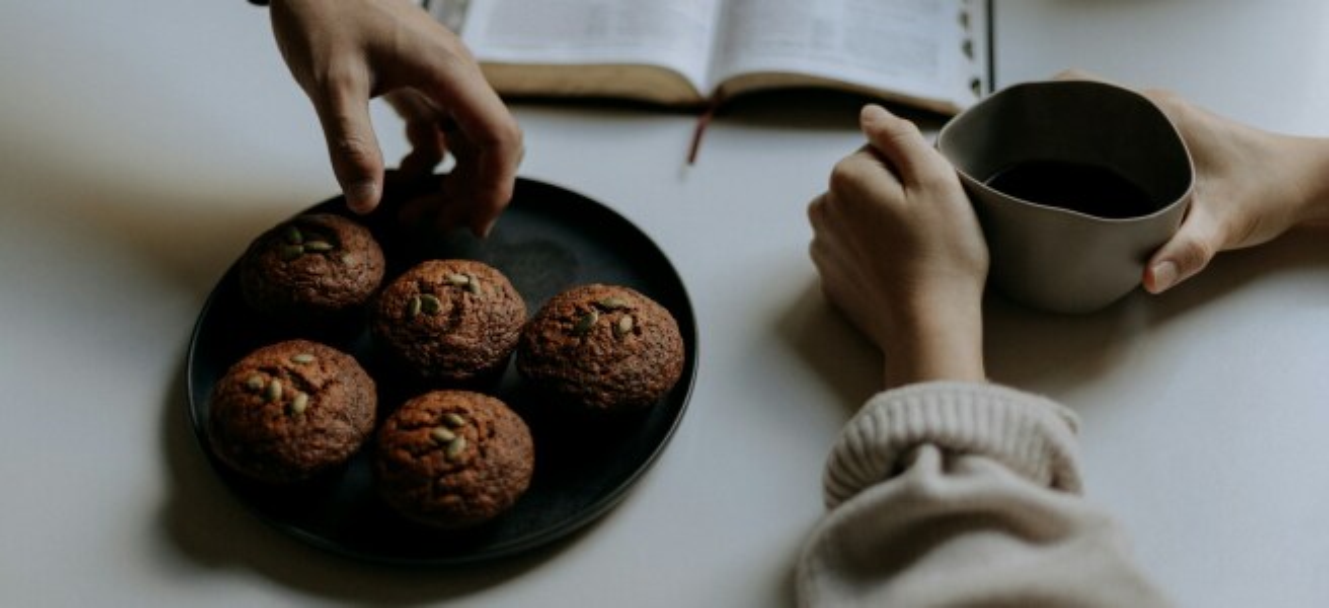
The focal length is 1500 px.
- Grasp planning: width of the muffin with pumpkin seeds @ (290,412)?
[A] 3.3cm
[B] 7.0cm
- [B] 7.0cm
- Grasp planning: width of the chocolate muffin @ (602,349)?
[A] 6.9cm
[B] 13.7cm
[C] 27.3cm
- [A] 6.9cm
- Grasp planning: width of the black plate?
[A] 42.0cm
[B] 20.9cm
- [B] 20.9cm
